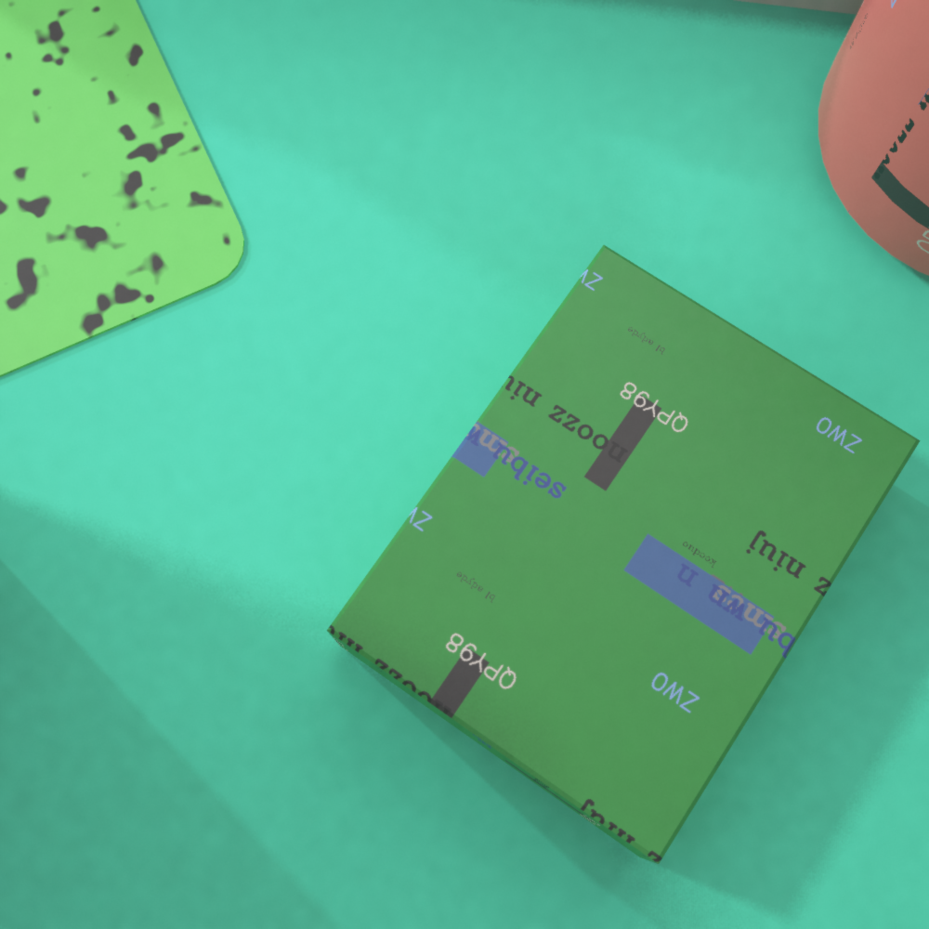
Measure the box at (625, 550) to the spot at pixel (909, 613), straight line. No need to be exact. about 7 cm
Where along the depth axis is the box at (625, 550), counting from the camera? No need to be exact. about 23 cm
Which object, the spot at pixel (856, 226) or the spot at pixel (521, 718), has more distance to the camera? the spot at pixel (856, 226)
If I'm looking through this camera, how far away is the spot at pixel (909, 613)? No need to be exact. about 25 cm
